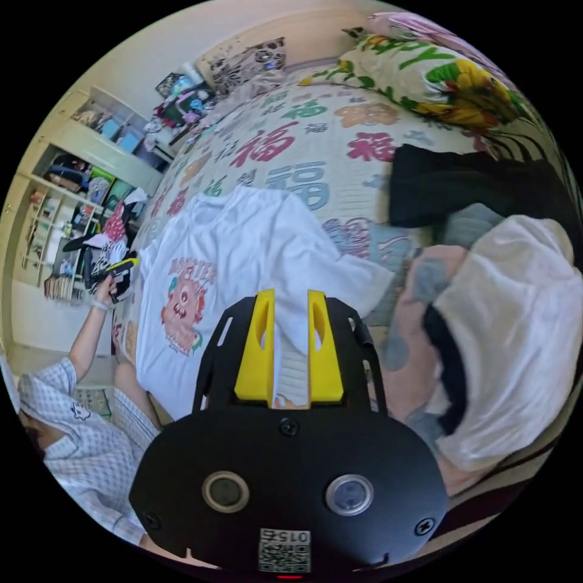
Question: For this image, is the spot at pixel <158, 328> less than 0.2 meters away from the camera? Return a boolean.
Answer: false

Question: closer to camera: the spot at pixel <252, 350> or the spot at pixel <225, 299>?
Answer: spot at pixel <252, 350>

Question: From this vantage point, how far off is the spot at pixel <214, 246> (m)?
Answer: 0.318

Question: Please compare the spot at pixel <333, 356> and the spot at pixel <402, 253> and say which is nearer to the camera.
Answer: spot at pixel <333, 356>

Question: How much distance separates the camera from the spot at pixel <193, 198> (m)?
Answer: 0.414

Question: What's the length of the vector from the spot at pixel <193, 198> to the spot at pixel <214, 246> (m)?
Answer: 0.251

